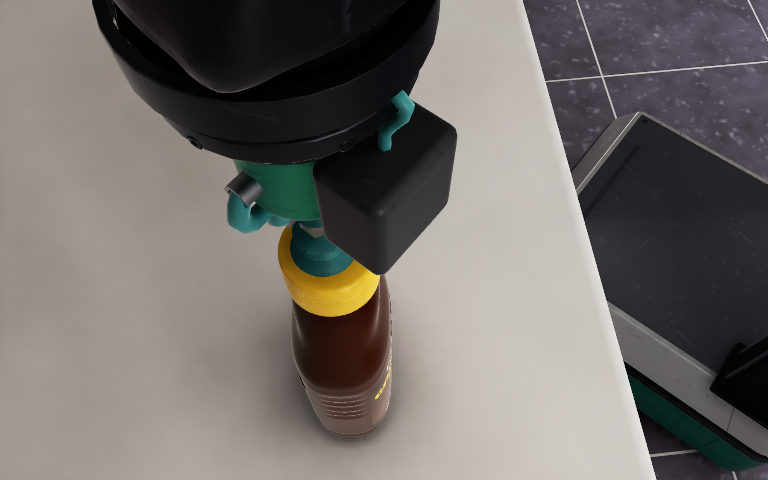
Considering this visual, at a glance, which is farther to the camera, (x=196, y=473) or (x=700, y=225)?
(x=700, y=225)

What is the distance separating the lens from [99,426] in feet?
1.270

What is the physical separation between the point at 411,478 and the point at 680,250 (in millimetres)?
945

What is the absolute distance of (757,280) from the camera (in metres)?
1.135

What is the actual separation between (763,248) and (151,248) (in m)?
1.093

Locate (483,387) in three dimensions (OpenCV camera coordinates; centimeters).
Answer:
(5.9, 8.8, 39.5)

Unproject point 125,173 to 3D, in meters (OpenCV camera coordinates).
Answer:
(-0.182, -0.047, 0.468)

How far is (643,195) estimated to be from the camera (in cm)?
121.4

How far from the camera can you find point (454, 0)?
0.542 meters

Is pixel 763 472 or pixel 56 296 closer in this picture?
pixel 56 296

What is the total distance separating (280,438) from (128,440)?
8.8 cm

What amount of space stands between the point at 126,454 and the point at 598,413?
10.78 inches

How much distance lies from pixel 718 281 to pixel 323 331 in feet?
3.458

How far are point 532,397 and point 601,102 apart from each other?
1.383 m

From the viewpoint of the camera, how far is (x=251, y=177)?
0.172 meters

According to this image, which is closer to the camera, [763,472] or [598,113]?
[763,472]

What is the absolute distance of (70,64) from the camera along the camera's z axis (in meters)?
0.514

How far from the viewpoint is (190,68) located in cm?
10.9

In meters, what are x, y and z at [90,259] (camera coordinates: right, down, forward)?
(-0.194, 0.013, 0.437)

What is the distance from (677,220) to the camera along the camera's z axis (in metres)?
1.190

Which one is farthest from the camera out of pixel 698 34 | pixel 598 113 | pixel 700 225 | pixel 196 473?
pixel 698 34

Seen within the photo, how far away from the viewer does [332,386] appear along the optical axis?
28.6 centimetres

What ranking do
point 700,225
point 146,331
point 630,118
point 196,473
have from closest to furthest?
point 196,473 < point 146,331 < point 700,225 < point 630,118
